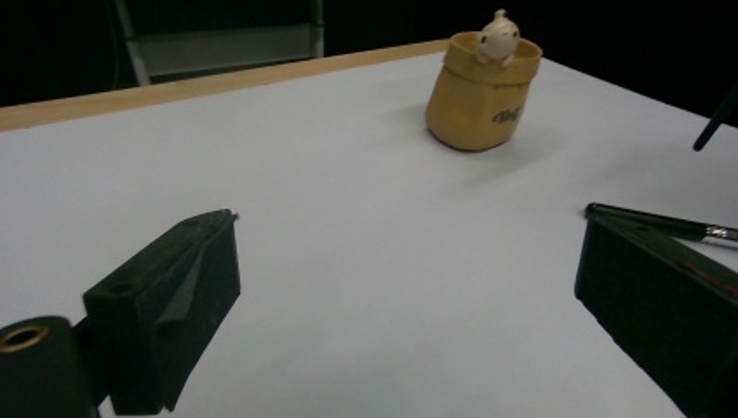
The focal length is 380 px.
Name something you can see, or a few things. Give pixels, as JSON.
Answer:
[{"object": "black brush", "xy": [662, 223]}, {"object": "pot", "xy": [481, 93]}]

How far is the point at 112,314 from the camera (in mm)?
59

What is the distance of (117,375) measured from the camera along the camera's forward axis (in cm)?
6.3

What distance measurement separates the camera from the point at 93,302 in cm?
5.9
